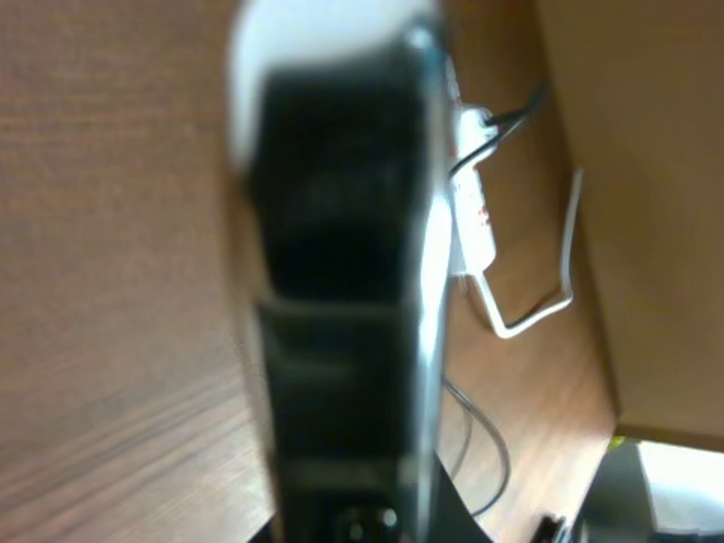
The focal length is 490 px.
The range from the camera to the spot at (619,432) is 31.8 in.
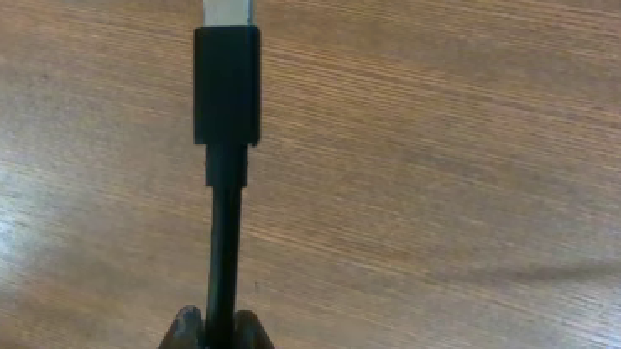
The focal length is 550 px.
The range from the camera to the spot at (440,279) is 12.2 in.
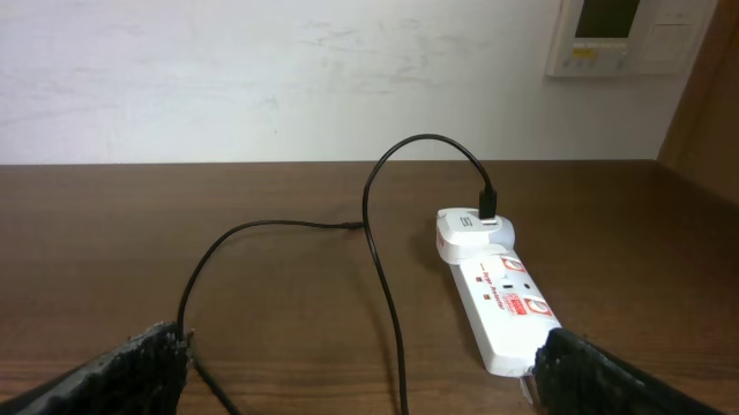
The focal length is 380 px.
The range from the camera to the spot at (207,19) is 20.0 in.
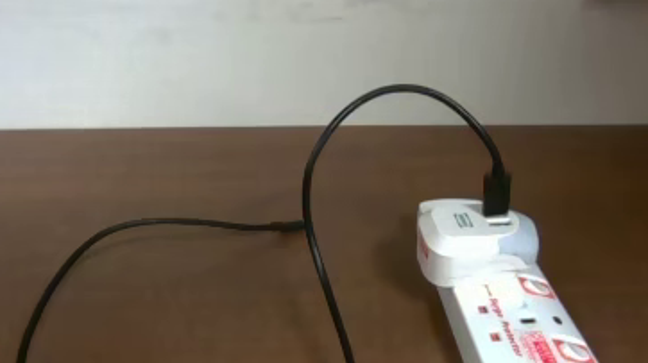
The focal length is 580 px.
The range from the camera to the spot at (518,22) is 23.4 in.
